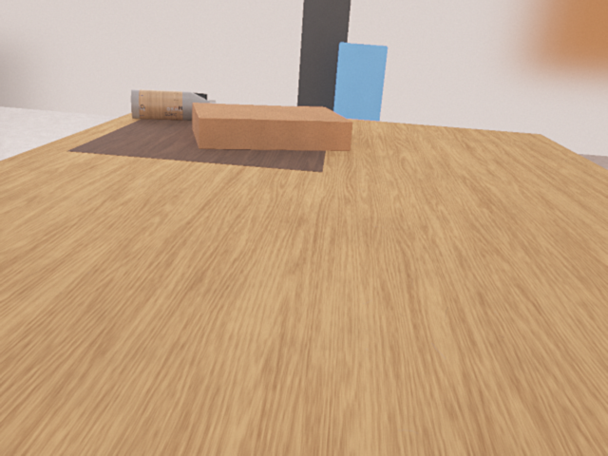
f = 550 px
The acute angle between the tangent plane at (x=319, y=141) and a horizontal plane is 90 degrees.
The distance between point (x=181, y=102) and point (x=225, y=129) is 10 inches.
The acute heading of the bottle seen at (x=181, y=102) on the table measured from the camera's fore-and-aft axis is 76 degrees.
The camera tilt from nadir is 70 degrees.
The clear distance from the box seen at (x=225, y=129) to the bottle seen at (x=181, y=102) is 3 inches.
